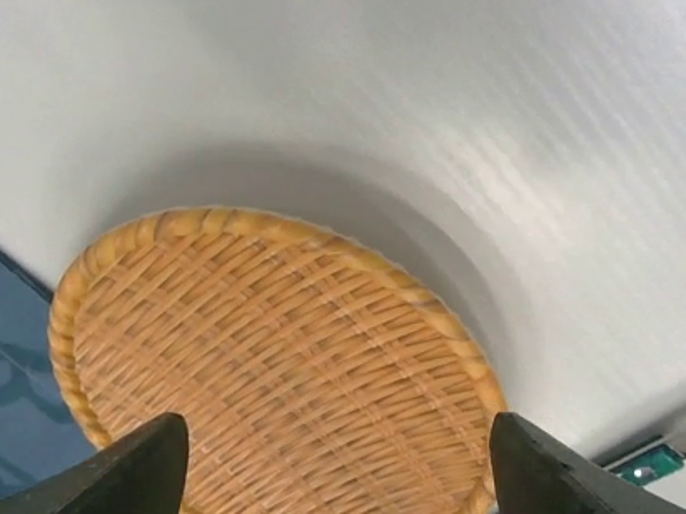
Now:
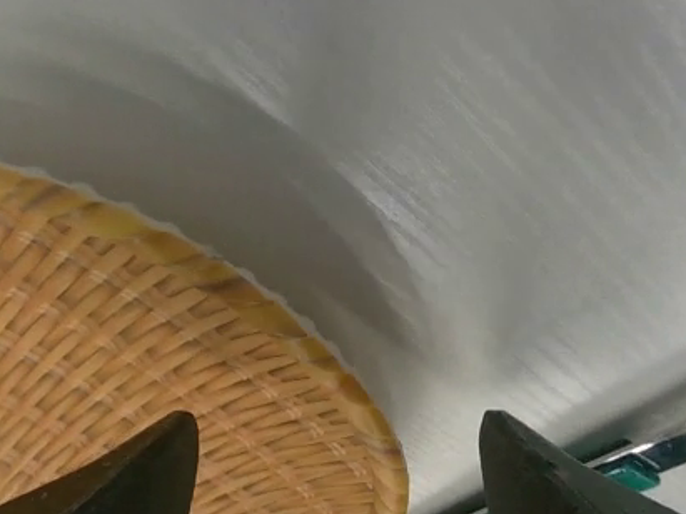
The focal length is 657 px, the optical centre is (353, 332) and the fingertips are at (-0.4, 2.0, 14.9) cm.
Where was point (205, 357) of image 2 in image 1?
[379, 360]
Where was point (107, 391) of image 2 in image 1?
[286, 389]
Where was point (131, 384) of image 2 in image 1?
[308, 383]
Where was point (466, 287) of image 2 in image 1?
[561, 313]
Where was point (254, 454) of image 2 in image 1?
[389, 441]
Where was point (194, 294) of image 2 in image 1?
[399, 311]
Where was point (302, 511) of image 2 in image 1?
[417, 490]
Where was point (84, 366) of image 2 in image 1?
[276, 368]
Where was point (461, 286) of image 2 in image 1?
[558, 311]
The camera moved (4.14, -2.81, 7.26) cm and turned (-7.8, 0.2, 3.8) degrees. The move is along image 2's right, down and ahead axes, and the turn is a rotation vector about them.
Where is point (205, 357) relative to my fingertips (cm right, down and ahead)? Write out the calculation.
In image 1: (379, 360)
Lens distortion: small
With the camera's turn undone = (379, 360) rotated by (7.8, -0.2, -3.8) degrees = (376, 269)
Parallax in x = 376 − 205 = 171 px
Pixels from centre = 376 − 353 = 23 px
Depth = (focal length × move right − pixels from centre × move ahead) ÷ parallax = (657 × 4.14 − 23 × 7.26) ÷ 171 = (2719.98 − 166.98) ÷ 171 = 2553 ÷ 171 = 14.9 cm
Right of the camera = (x − centre x) × depth ÷ focal length = (205 − 353) × 14.9 ÷ 657 = -3.4 cm
Down from the camera = (y − centre y) × depth ÷ focal length = (357 − 332) × 14.9 ÷ 657 = 0.6 cm
From the fingertips = (right, down, depth) − fingertips = (-3.4, 0.6, 14.9) − (-0.4, 2.0, 14.9) = (-3.0, -1.4, 0.0) cm
Would closing now pinch that exact spot? maybe
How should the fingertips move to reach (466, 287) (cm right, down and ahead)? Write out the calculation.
In image 1: (561, 313)
Lens distortion: small
With the camera's turn undone = (561, 313) rotated by (7.8, -0.2, -3.8) degrees = (557, 209)
Parallax in x = 557 − 466 = 91 px
Pixels from centre = 557 − 353 = 204 px
Depth = (focal length × move right − pixels from centre × move ahead) ÷ parallax = (657 × 4.14 − 204 × 7.26) ÷ 91 = (2719.98 − 1481.04) ÷ 91 = 1238.94 ÷ 91 = 13.6 cm
Right of the camera = (x − centre x) × depth ÷ focal length = (466 − 353) × 13.6 ÷ 657 = 2.3 cm
Down from the camera = (y − centre y) × depth ÷ focal length = (287 − 332) × 13.6 ÷ 657 = -0.9 cm
From the fingertips = (right, down, depth) − fingertips = (2.3, -0.9, 13.6) − (-0.4, 2.0, 14.9) = (2.7, -2.9, -1.3) cm
Would closing now pinch that exact spot? no
